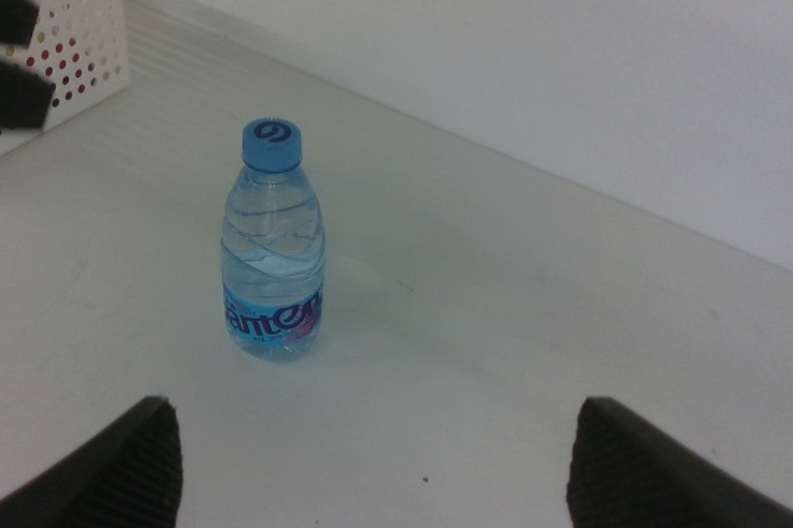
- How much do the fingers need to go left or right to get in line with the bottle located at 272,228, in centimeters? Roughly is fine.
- 5 centimeters left, approximately.
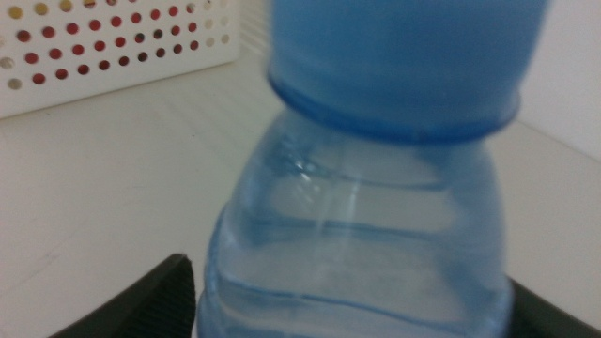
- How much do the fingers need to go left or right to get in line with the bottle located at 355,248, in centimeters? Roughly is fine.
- 2 centimeters right, approximately.
